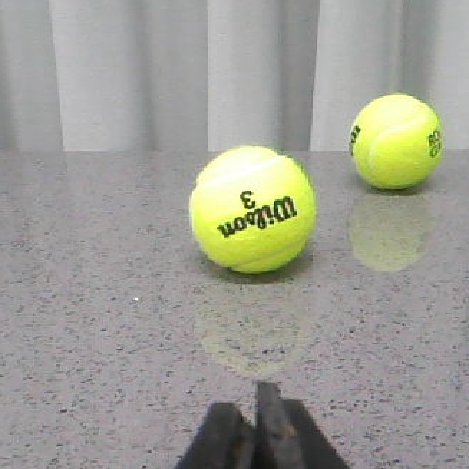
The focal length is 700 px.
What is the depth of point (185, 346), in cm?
32.0
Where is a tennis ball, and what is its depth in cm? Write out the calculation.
Position in the image: (253, 198)
Edges: (195, 185), (309, 234)
Apparent size = √((309 - 195)² + (234 - 185)²) = 124 px
True size ≈ 6.5 cm
Distance = focal length × true size / apparent size = 700 × 6.5 / 124 = 36.7 cm
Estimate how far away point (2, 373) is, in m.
0.30
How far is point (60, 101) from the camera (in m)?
0.63
